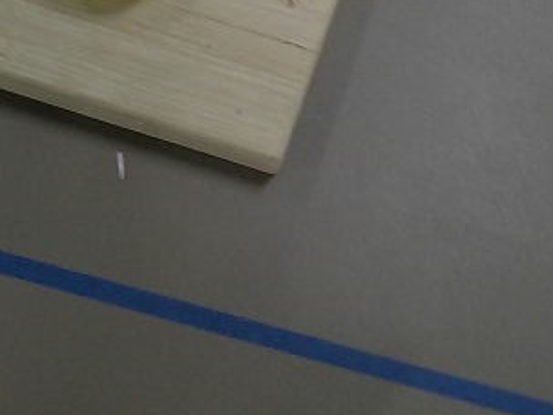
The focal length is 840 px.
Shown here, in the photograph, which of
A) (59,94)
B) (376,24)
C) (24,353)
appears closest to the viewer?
(24,353)

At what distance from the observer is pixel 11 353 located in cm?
36.5

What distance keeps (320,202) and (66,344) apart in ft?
0.432

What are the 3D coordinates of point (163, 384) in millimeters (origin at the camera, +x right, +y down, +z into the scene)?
(-48, 76, 365)

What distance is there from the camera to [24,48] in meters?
0.402

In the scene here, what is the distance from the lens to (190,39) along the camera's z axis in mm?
411

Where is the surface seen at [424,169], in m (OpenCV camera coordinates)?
(0.073, -0.019, 0.413)

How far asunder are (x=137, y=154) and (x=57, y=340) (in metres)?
0.094

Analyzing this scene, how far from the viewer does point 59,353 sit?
36.6cm

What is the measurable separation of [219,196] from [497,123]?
147 mm

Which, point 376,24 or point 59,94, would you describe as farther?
point 376,24

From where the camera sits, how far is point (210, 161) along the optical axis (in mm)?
405

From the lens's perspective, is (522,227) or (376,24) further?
(376,24)

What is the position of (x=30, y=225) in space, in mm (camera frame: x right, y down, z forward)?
(-111, 8, 386)

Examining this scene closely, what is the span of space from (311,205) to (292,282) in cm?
3.9

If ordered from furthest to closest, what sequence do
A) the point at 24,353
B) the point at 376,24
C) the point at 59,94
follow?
the point at 376,24 → the point at 59,94 → the point at 24,353

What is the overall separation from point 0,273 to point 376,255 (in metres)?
0.169

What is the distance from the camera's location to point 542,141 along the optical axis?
0.424 m

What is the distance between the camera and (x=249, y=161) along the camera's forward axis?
39.9 cm

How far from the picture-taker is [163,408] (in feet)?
1.185

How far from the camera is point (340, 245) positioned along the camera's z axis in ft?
1.294

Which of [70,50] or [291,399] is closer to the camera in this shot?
[291,399]

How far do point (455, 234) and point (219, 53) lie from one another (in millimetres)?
143
